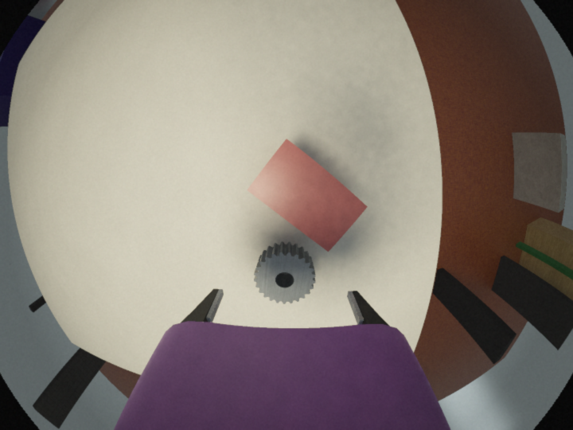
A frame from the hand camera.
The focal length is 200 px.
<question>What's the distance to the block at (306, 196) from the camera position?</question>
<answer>The depth is 11.2 centimetres.</answer>
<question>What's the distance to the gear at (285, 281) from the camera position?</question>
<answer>The depth is 16.4 centimetres.</answer>
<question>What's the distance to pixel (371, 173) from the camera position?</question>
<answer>The depth is 15.1 centimetres.</answer>
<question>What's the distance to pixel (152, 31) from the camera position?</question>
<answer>The depth is 11.5 centimetres.</answer>
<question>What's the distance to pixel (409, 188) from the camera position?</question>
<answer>The depth is 15.3 centimetres.</answer>
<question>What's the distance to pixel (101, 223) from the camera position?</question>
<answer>The depth is 16.9 centimetres.</answer>
